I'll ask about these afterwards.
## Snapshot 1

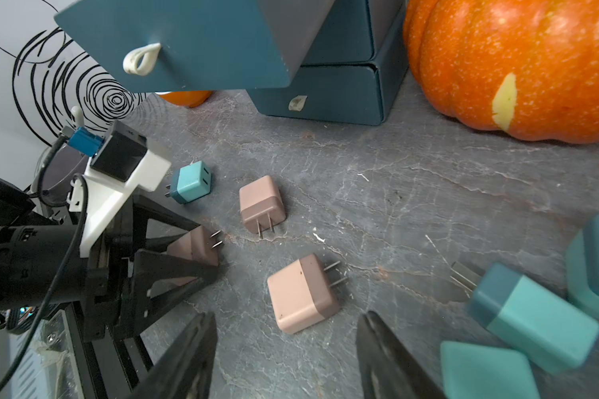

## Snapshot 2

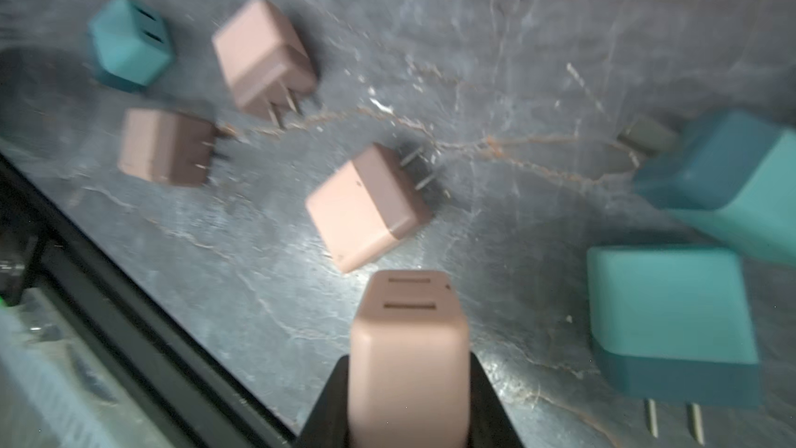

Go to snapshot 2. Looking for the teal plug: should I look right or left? left
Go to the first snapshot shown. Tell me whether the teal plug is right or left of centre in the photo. right
